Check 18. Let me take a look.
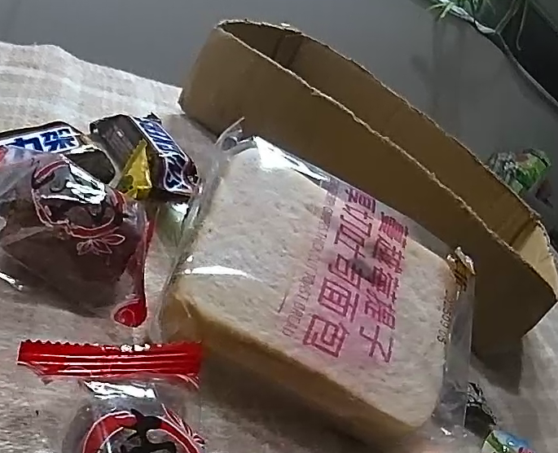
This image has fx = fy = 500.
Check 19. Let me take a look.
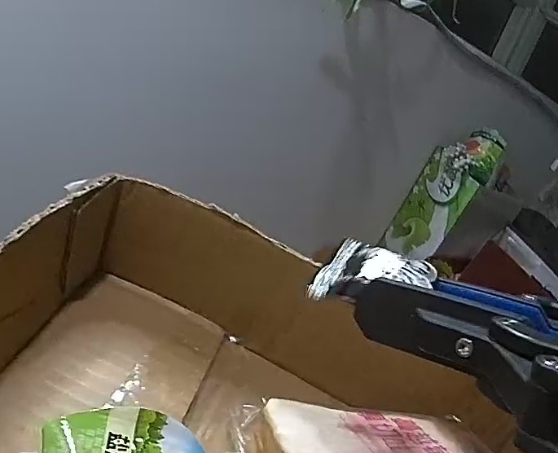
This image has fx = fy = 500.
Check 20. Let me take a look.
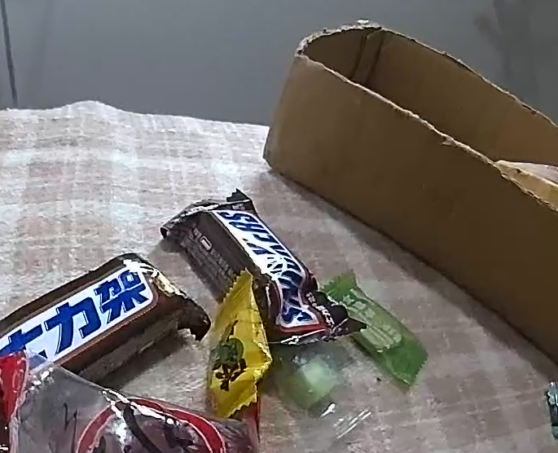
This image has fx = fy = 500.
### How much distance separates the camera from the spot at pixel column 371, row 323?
179 mm

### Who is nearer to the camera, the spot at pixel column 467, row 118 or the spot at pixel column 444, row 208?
The spot at pixel column 444, row 208

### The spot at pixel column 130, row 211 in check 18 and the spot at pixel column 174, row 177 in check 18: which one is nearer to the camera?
The spot at pixel column 130, row 211 in check 18

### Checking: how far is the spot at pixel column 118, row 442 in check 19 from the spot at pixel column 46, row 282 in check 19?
124 mm

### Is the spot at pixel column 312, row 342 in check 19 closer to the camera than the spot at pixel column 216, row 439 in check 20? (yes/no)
No

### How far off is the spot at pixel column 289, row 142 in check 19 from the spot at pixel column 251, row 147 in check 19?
60 mm

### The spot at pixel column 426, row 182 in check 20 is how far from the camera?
204 mm

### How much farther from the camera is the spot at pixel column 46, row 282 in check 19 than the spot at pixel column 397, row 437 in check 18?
41 mm

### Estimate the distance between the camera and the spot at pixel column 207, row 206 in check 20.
197 mm

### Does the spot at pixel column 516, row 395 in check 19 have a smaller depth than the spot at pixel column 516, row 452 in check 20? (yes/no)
Yes

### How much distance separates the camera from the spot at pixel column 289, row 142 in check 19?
696 mm

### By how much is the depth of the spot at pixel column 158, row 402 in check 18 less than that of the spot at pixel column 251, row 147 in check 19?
558 mm

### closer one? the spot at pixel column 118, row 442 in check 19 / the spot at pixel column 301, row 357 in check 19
The spot at pixel column 118, row 442 in check 19

